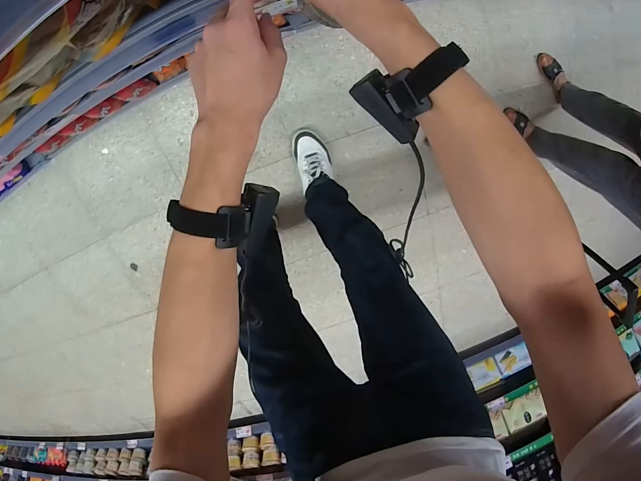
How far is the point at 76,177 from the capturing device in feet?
3.217

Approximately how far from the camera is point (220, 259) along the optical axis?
0.283m

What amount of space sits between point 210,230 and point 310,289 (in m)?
1.128

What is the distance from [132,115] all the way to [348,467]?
3.594ft

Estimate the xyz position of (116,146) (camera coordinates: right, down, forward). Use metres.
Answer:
(-0.663, -0.315, 0.975)

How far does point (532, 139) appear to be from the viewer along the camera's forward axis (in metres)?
1.034

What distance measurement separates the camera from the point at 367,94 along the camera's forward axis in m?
0.294

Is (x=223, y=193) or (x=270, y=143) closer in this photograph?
(x=223, y=193)

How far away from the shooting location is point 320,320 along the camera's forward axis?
1.492m

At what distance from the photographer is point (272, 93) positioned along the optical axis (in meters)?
0.287

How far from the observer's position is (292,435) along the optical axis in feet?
1.671

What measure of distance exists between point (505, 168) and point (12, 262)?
1.703 metres

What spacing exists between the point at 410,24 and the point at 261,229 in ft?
0.748

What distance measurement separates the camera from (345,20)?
0.758ft

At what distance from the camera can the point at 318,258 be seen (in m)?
1.326

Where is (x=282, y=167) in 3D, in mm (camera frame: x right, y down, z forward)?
(-124, -244, 1144)

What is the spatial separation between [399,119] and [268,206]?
0.482 ft

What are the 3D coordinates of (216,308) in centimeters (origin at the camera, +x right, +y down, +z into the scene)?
(-8.6, 5.7, 27.8)

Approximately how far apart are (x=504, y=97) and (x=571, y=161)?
33.5cm
